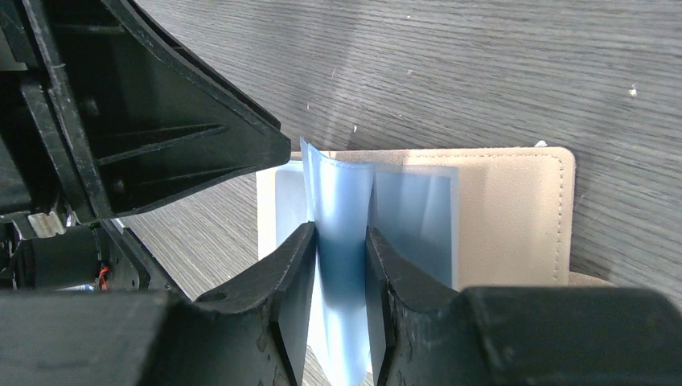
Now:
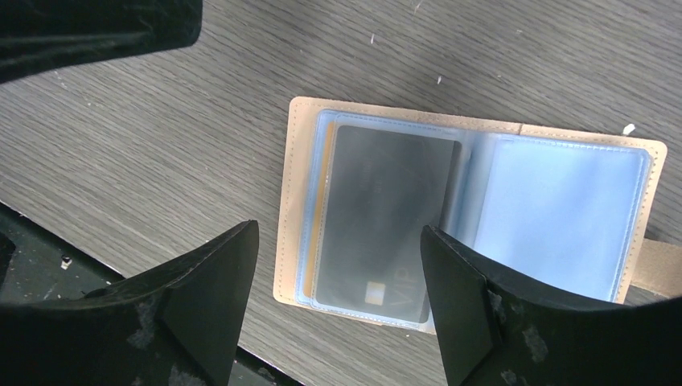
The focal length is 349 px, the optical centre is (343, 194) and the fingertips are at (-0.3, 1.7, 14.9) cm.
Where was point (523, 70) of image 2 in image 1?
[420, 105]
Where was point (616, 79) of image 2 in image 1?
[513, 95]
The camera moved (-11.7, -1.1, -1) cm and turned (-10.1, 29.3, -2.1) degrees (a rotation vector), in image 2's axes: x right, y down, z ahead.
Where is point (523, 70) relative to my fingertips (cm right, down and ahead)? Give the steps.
In image 1: (420, 105)
Lens distortion: small
Without the rotation = (420, 105) rotated by (10.1, -29.3, 2.1) degrees = (241, 32)
Shift in x = 241 - 523 = -282 px
Pixels from centre = 241 - 343 = -102 px
Depth = (focal length · move right - pixels from centre · move ahead) / shift = (349 · (-11.7) - (-102) · (-1)) / (-282) = (-4083.3 - 102) / (-282) = -4185.3 / (-282) = 14.8 cm
Right of the camera ≈ 7.8 cm
Down from the camera ≈ -5.3 cm
From the fingertips = (right, down, depth) - fingertips = (7.8, -5.3, 14.8) - (-0.3, 1.7, 14.9) = (8.1, -7.0, -0.1) cm
Is that point where the fingertips would close? no
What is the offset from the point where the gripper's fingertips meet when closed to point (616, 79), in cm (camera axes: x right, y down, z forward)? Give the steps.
In image 1: (513, 95)
Lens distortion: small
Without the rotation = (513, 95) rotated by (10.1, -29.3, 2.1) degrees = (331, 41)
Shift in x = 331 - 616 = -285 px
Pixels from centre = 331 - 343 = -12 px
Depth = (focal length · move right - pixels from centre · move ahead) / shift = (349 · (-11.7) - (-12) · (-1)) / (-285) = (-4083.3 - 12) / (-285) = -4095.3 / (-285) = 14.4 cm
Right of the camera = (x - centre x) · depth / focal length = (616 - 343) · 14.4 / 349 = 11.3 cm
Down from the camera = (y - centre y) · depth / focal length = (79 - 194) · 14.4 / 349 = -4.7 cm
From the fingertips = (right, down, depth) - fingertips = (11.3, -4.7, 14.4) - (-0.3, 1.7, 14.9) = (11.6, -6.4, -0.5) cm
Is that point where the fingertips would close? no
